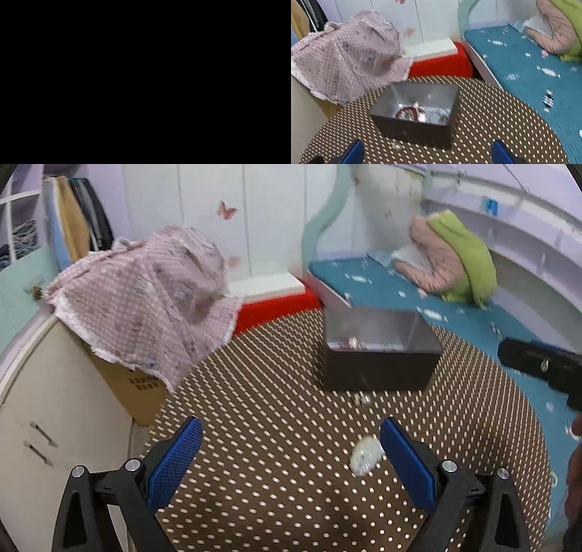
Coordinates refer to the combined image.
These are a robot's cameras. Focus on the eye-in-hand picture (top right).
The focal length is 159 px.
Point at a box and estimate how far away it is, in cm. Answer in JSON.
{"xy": [417, 127], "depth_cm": 23.6}
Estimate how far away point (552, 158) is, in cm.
18.5
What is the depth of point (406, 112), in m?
0.34
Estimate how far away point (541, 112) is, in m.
0.57
